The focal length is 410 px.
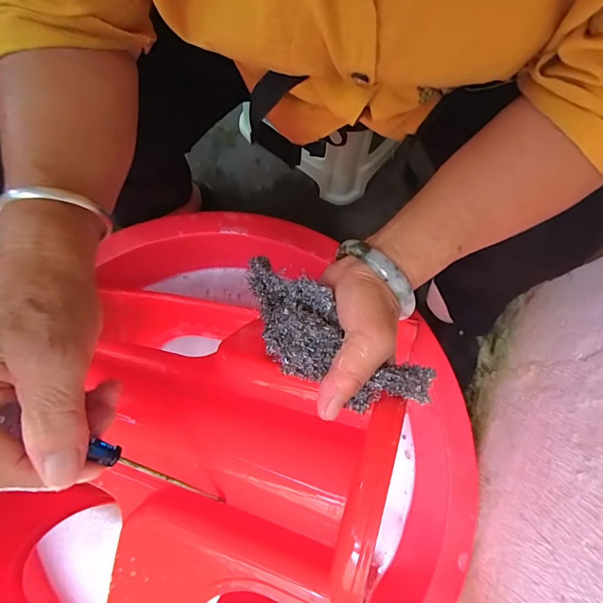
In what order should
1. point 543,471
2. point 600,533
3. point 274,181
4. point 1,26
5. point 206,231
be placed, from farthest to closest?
1. point 274,181
2. point 206,231
3. point 543,471
4. point 600,533
5. point 1,26

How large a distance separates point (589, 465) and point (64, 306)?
465 millimetres

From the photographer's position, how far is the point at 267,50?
0.275 metres

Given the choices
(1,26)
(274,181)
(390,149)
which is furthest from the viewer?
(274,181)

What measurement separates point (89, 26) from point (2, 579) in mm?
602

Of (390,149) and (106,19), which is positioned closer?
(106,19)

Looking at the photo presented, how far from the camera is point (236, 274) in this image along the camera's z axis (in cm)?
70.7

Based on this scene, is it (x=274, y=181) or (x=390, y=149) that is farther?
(x=274, y=181)

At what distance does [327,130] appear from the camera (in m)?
0.425

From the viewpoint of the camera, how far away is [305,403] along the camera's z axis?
0.896 feet

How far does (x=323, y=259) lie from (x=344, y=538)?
17.11 inches

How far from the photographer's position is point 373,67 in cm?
27.4

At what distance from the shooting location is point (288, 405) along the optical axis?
10.84 inches

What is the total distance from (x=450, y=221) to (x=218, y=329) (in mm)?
418

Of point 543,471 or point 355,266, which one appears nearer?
point 355,266

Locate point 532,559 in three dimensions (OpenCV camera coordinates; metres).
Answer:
(0.235, 0.262, 0.414)

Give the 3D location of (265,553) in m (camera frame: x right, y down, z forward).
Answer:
(-0.020, 0.138, 0.223)

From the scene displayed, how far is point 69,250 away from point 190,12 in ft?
0.543

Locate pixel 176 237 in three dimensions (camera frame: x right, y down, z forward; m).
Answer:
(-0.187, -0.096, 0.612)

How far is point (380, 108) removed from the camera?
0.346 meters

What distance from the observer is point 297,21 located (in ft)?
0.811

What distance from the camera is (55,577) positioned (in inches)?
21.77

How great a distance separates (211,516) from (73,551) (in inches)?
19.32
